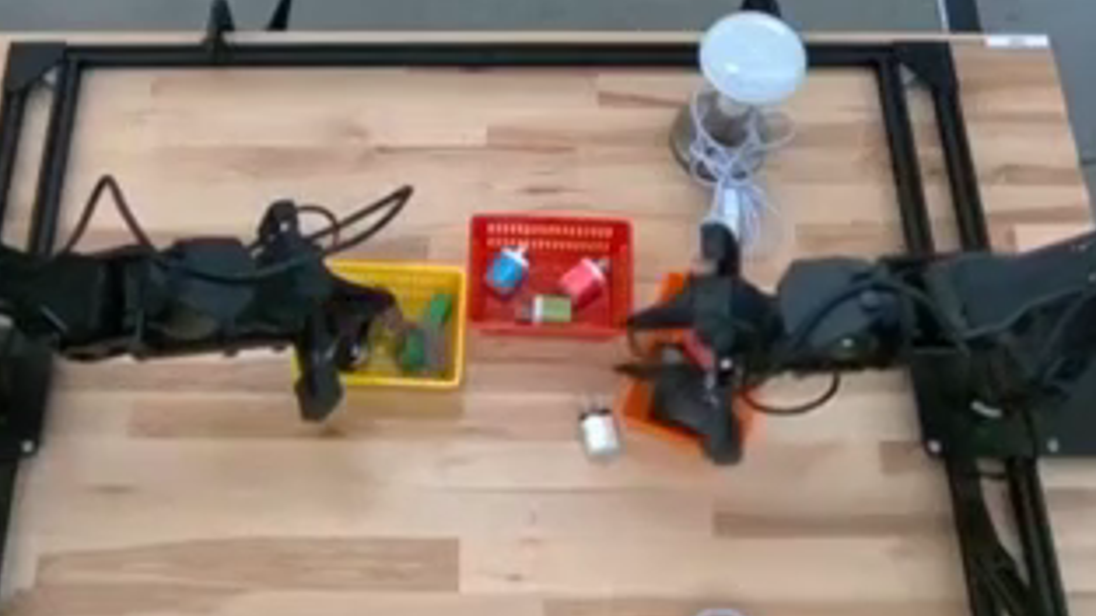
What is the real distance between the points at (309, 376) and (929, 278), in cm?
46.1
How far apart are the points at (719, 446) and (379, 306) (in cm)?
30.4
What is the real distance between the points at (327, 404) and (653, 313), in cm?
26.5
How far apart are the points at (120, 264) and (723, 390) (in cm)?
46.8
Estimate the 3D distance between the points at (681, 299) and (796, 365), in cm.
10.0
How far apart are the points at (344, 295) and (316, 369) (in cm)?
9.0
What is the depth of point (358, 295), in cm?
94.3
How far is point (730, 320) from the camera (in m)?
0.78
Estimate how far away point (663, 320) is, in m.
0.89
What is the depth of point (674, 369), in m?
0.85
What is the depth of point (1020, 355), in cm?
88.0
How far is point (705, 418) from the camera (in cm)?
80.7
